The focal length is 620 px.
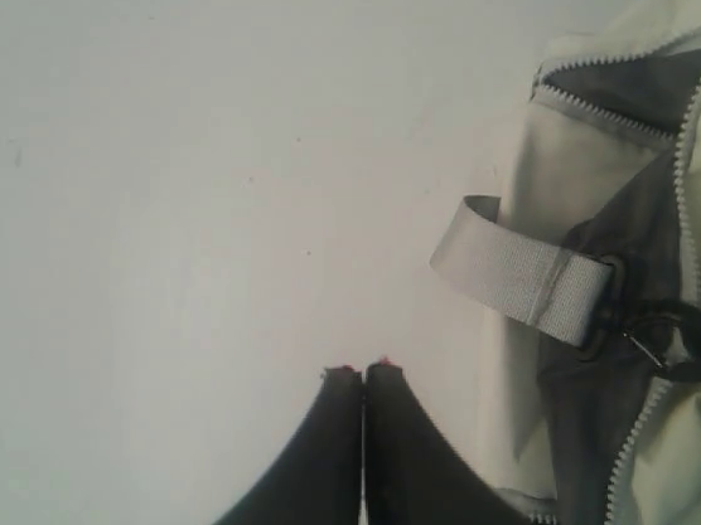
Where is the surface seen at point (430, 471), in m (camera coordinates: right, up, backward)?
(0.010, -0.027, -0.081)

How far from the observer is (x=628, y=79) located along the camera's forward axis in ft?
0.953

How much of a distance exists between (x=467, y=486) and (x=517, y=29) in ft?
1.046

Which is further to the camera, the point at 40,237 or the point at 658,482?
the point at 40,237

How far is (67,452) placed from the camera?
0.343 m

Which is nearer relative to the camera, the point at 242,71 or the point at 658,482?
the point at 658,482

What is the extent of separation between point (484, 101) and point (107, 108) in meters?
0.220

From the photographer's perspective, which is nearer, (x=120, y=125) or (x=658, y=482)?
(x=658, y=482)

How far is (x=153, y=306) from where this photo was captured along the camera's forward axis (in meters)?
0.353

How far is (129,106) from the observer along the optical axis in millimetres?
368

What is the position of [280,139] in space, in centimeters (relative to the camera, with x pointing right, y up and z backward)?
(-4.0, 7.0, -34.9)

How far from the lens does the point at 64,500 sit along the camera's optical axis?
33.8 cm

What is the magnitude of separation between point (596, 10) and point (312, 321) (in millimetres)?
234

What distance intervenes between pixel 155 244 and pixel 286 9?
0.521ft

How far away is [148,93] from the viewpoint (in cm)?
36.8

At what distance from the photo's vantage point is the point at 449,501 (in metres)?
0.074

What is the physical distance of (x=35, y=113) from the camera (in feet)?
1.210

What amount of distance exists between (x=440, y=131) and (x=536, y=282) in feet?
0.323

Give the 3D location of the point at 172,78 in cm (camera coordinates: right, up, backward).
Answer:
(-10.7, 11.0, -36.9)

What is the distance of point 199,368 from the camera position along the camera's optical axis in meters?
0.338

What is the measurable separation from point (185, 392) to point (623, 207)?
23.9 cm
